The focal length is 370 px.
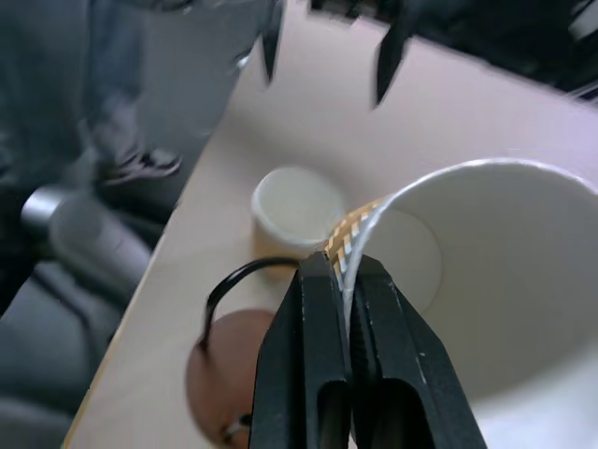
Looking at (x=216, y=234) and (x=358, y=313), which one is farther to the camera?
(x=216, y=234)

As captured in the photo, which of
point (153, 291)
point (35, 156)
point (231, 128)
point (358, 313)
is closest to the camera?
point (358, 313)

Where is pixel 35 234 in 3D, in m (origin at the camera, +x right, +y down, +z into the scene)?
(-0.289, 0.011, 0.406)

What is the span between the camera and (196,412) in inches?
10.58

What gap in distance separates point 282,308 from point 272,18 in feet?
0.69

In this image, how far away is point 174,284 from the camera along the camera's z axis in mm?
320

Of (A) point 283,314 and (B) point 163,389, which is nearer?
(A) point 283,314

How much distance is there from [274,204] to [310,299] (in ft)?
0.78

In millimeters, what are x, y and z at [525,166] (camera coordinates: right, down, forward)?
(47, -12, 74)

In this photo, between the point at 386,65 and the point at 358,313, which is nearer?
the point at 358,313

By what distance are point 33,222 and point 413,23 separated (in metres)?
0.43

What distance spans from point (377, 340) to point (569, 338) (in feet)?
0.27

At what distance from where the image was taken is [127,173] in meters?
1.20

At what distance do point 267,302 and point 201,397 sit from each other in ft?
0.31

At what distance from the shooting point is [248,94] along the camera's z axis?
47.3 centimetres

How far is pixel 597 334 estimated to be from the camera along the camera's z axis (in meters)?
0.10

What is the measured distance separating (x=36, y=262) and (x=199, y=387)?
273 millimetres

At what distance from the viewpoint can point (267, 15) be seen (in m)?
0.23

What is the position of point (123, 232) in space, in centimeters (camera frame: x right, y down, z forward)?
(-22.9, 1.1, 49.1)

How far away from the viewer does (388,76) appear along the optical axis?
0.795 ft

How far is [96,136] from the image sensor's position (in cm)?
102.9

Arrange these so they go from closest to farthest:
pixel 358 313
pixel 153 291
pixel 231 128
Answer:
pixel 358 313
pixel 153 291
pixel 231 128

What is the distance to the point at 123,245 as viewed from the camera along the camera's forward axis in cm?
48.1
